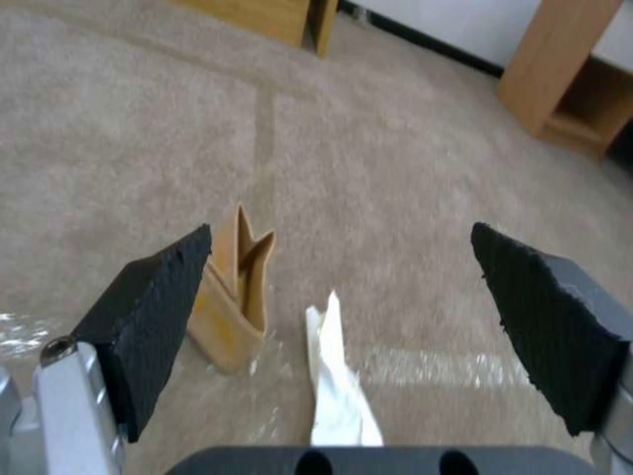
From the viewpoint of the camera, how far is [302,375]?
411mm

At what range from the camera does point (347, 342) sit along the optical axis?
46.4 cm

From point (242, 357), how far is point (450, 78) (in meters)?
1.429

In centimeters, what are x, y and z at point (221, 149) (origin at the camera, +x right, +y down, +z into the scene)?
(-18.6, -12.8, 61.9)

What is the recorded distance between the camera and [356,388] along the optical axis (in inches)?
15.69

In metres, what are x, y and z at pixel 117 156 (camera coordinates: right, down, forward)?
(-0.325, -0.100, 0.520)

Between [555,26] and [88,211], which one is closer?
[88,211]

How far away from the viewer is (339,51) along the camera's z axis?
46.10 inches

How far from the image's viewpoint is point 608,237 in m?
0.991

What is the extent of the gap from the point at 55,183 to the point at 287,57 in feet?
2.305

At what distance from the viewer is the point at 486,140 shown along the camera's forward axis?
3.701ft

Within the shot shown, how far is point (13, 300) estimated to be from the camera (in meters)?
0.351

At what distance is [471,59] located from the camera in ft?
5.445

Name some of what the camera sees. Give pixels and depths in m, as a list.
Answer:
- brown cardboard scrap (234,297): 0.379 m
- crumpled white paper (337,388): 0.383 m

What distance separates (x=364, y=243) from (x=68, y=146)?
500 mm

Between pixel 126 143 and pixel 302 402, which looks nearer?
pixel 302 402

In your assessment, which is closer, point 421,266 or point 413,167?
point 421,266

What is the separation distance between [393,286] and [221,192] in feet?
1.058
